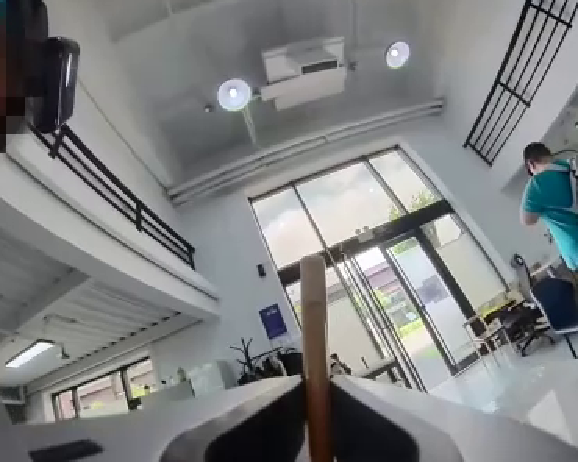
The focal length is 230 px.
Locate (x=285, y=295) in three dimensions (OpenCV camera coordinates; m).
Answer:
(-0.067, 0.947, 3.359)

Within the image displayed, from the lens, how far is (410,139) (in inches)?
179.68

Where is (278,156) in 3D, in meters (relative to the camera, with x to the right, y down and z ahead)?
(-0.204, -1.404, 4.427)

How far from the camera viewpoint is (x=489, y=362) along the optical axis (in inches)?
84.95

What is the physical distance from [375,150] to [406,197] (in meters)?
1.328

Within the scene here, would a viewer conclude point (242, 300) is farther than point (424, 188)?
No

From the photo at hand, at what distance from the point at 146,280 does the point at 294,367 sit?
6.379ft

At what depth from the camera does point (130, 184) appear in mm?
3098

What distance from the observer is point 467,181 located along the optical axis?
12.299ft

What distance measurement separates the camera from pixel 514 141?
2.908 m

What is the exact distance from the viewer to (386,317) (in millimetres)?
2630

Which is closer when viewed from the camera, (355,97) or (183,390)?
(183,390)

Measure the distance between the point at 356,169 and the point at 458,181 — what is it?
2046 mm

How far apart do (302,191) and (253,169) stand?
1030mm

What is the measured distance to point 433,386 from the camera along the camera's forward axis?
2528mm

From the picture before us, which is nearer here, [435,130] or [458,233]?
[458,233]

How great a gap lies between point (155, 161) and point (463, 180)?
553.6cm

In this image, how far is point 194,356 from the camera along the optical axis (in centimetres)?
311.5

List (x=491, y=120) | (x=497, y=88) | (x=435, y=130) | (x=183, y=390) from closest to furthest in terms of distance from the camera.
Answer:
(x=183, y=390) < (x=497, y=88) < (x=491, y=120) < (x=435, y=130)

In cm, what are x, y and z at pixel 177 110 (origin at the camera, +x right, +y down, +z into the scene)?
(-211.1, -228.6, 411.2)

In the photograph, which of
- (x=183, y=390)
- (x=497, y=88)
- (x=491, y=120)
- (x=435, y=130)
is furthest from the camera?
(x=435, y=130)

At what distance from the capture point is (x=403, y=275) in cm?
342.8

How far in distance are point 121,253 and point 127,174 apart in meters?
1.825
